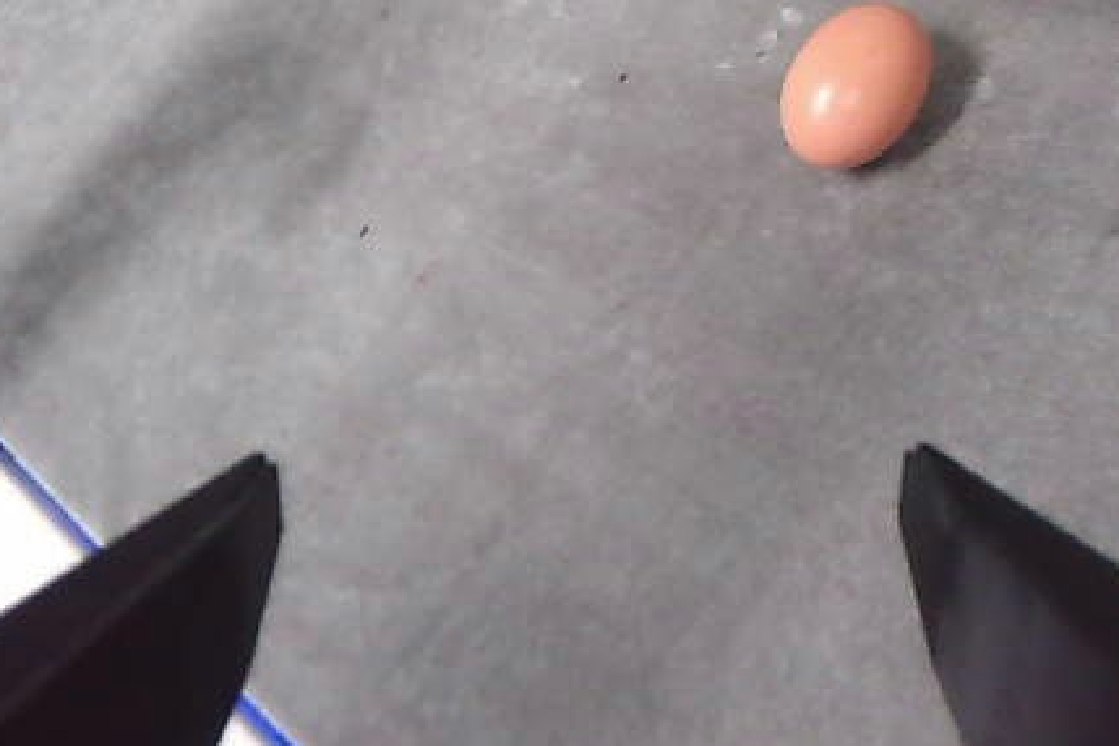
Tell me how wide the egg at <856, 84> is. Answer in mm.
43mm
